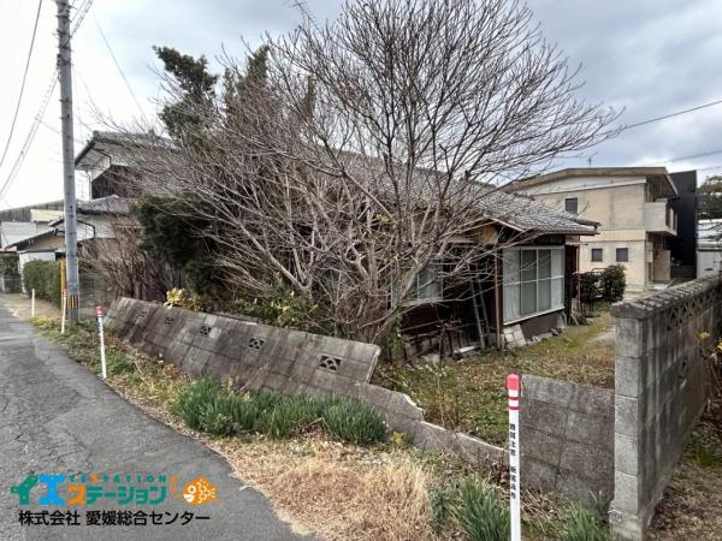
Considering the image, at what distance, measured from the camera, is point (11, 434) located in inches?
169

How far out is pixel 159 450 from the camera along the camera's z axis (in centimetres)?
394

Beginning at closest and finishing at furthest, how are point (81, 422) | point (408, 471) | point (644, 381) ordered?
point (644, 381)
point (408, 471)
point (81, 422)

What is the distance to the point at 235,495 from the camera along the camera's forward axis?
3.18 meters

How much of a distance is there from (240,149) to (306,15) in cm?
200

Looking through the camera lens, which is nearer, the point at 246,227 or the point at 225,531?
the point at 225,531

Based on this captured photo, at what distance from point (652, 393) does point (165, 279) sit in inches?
395

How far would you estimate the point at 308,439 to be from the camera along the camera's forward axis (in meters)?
4.04

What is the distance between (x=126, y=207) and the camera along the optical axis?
1106 centimetres

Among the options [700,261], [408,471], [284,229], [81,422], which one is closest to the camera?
[408,471]

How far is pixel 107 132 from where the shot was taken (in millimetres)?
7828

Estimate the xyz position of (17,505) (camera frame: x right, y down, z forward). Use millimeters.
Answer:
(-2483, 1700, 3037)

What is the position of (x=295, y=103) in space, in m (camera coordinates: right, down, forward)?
(-0.74, -1.89, 4.77)

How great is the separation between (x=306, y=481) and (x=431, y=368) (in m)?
4.35

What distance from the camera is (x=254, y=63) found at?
5.34 m

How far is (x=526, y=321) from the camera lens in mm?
10156

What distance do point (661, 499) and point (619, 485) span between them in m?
0.81

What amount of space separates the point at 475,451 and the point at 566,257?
1079cm

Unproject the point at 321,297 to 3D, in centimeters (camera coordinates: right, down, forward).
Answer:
(-60, 41, 641)

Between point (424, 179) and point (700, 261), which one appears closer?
point (424, 179)

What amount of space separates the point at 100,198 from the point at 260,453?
1302 cm

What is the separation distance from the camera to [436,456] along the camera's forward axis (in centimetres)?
359

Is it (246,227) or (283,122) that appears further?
(246,227)
